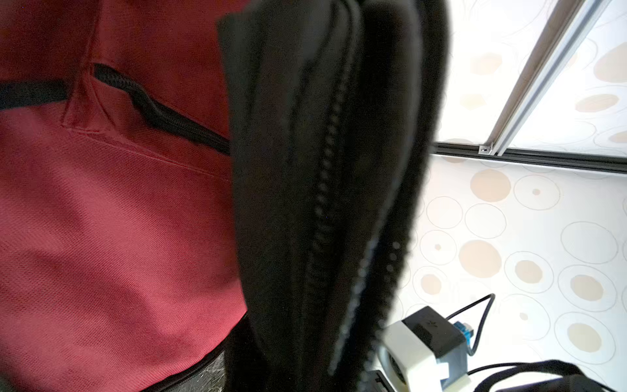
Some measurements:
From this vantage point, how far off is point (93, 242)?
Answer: 124 millimeters.
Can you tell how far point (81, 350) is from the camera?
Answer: 128 millimeters.
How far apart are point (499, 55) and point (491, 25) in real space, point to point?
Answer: 74 millimeters.
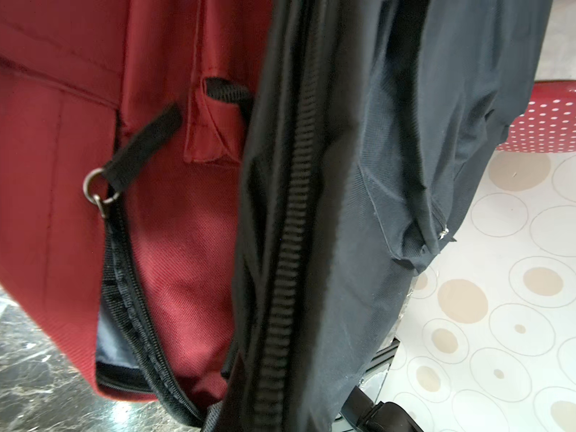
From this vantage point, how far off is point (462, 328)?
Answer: 688 millimeters.
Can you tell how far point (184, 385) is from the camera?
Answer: 141 millimeters.
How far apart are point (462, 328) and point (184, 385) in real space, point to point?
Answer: 773 millimeters.
